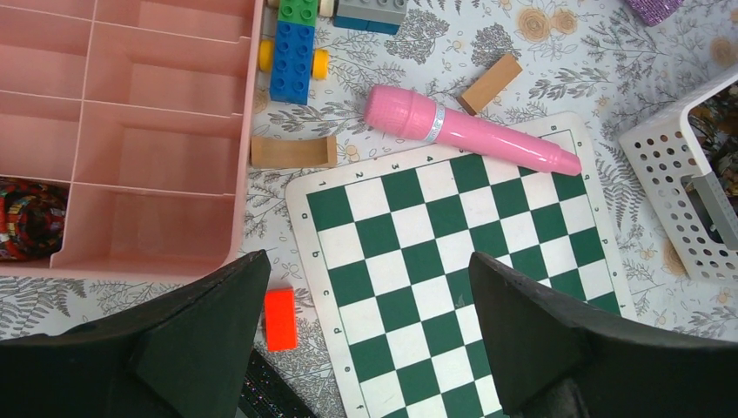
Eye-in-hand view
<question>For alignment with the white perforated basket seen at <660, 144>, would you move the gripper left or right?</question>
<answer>right</answer>
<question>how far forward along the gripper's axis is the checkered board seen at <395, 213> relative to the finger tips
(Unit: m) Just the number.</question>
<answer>0.155</answer>
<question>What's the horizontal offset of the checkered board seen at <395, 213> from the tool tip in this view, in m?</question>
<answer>right 0.026</answer>
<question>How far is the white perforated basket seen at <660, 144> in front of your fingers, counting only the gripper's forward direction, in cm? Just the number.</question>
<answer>21.2</answer>
